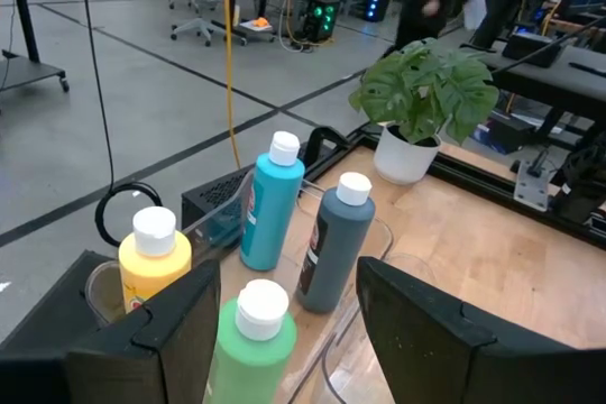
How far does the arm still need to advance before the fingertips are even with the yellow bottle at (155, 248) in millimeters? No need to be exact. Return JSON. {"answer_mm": 116}
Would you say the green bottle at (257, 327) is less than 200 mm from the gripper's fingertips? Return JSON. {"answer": true}
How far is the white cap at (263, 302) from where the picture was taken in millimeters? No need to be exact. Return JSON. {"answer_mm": 198}
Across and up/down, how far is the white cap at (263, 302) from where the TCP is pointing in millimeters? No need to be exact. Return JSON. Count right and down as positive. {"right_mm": -4, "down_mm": 62}
